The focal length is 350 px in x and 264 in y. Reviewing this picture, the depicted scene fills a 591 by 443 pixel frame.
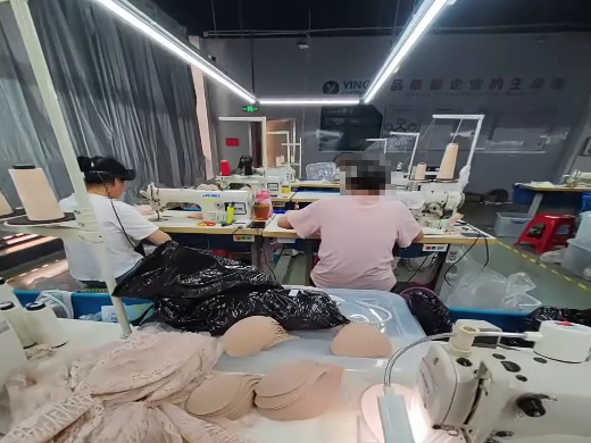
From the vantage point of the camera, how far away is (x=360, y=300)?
79.9 cm

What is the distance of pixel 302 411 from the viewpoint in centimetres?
41.4

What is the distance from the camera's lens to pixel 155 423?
361 mm

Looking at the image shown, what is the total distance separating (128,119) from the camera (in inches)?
169.22

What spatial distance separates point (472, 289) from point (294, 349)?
143.9 centimetres

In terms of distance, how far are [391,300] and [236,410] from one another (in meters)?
0.510

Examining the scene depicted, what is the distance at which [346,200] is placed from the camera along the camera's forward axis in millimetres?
1342

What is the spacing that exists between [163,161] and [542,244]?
475.7 cm

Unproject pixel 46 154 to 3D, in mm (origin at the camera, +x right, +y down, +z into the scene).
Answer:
(-2116, -727, 3225)

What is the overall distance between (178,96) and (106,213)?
4441 mm

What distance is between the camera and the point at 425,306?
716 mm

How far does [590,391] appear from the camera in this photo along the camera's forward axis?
281mm

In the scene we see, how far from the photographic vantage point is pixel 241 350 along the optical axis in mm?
535

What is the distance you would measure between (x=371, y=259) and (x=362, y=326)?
27.38 inches

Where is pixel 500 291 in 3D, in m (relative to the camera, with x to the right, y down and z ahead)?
(0.982, 0.441, 1.656)

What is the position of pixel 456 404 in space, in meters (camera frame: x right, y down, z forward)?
(0.140, 0.205, 0.264)

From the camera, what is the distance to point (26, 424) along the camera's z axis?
326 mm
